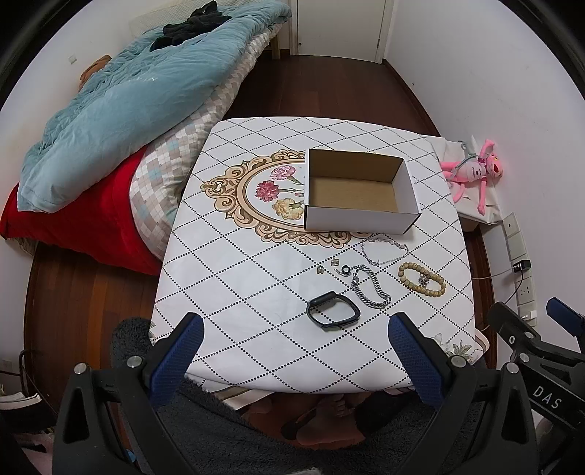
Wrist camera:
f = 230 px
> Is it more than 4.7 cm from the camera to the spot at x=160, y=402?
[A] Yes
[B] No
[A] Yes
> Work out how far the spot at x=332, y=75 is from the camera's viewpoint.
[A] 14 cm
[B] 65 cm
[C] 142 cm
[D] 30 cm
[C] 142 cm
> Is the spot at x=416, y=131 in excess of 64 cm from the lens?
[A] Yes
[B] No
[A] Yes
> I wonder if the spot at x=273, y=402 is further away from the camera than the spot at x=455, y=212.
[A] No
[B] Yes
[B] Yes
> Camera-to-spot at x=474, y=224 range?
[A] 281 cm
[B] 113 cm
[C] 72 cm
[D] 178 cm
[C] 72 cm
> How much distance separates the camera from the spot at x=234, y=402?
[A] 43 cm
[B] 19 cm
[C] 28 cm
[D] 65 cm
[C] 28 cm
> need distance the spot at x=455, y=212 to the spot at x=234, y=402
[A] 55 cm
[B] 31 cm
[A] 55 cm
